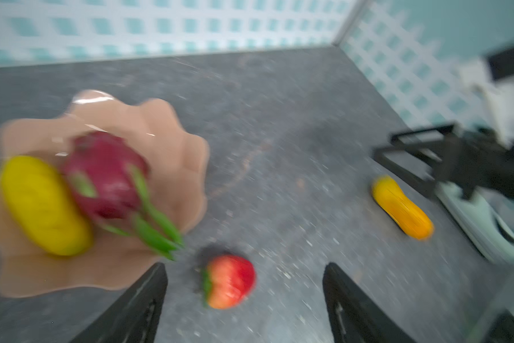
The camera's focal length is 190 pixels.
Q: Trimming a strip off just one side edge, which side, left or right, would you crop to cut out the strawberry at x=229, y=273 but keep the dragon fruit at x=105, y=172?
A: right
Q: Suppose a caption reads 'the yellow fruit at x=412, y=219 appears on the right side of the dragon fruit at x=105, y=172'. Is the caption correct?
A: yes
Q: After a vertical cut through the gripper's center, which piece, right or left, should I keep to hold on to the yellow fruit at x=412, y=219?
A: right
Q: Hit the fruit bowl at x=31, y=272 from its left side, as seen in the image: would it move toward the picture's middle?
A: yes
